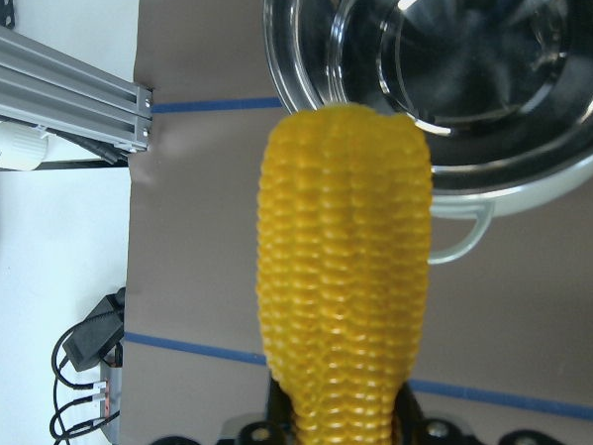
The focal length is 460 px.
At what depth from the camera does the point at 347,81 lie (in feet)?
1.185

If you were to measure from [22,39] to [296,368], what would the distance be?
1.247ft

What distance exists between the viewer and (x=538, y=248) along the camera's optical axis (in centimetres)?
34.5

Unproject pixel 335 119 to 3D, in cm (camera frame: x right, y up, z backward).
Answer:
(1.0, 2.7, -12.1)

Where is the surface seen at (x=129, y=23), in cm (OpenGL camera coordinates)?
(-19.5, 23.2, -53.7)

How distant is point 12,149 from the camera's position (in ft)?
1.944

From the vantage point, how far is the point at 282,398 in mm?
132

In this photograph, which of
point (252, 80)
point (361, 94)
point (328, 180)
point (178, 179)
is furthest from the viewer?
point (178, 179)

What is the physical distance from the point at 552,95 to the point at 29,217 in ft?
2.107

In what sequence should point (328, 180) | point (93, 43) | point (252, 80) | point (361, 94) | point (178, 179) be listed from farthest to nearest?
point (93, 43)
point (178, 179)
point (252, 80)
point (361, 94)
point (328, 180)

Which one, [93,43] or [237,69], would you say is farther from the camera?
[93,43]

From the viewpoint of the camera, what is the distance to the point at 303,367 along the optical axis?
12.0cm

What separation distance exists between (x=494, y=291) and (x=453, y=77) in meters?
0.168

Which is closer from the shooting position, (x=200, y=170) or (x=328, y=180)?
(x=328, y=180)

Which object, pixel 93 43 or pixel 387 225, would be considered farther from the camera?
pixel 93 43

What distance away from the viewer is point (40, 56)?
383mm

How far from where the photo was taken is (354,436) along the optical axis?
0.120 metres

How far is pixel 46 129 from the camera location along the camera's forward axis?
40.7 centimetres

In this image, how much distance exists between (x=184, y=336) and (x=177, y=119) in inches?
8.80

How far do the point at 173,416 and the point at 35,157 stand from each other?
39.4cm

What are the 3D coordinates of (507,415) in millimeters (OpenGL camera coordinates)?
(162, -149, -349)

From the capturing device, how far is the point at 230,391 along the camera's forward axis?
0.444m
